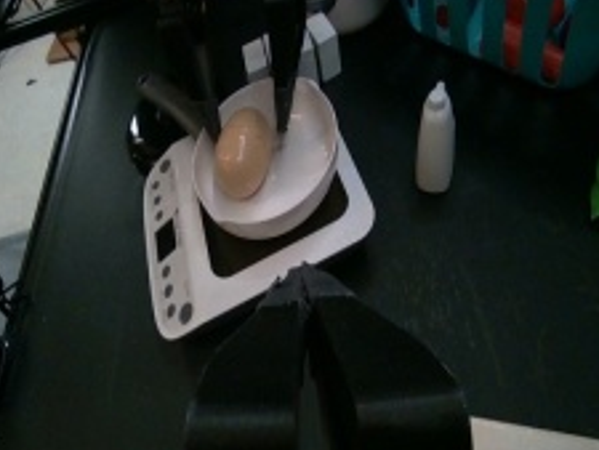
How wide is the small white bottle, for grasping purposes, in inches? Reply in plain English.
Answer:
Somewhere near 1.0 inches.
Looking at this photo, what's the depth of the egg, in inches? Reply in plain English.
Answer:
The depth is 11.9 inches.
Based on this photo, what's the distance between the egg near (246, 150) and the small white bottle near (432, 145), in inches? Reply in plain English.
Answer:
Approximately 5.3 inches.
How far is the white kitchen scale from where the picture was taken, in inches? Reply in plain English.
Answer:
It's about 11.6 inches away.
